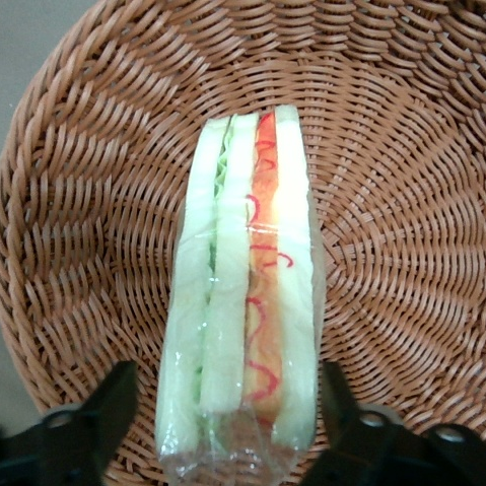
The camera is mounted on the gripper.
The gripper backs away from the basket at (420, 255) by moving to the left.
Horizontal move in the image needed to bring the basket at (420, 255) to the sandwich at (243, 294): left.
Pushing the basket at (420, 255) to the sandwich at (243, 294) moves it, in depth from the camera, closer
